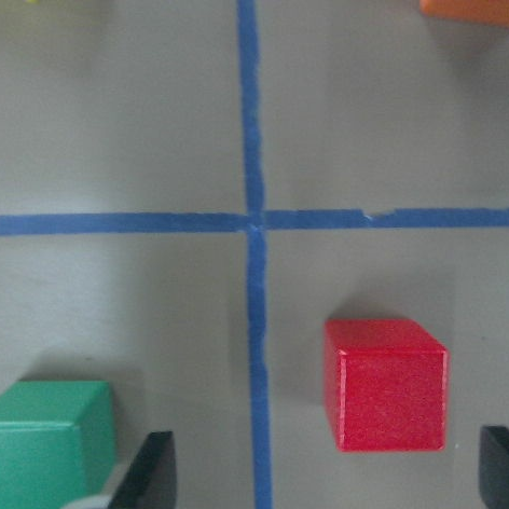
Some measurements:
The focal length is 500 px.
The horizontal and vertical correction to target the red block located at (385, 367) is 3.1 centimetres right and 0.5 centimetres up.
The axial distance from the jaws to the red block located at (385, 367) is 5.9 centimetres.
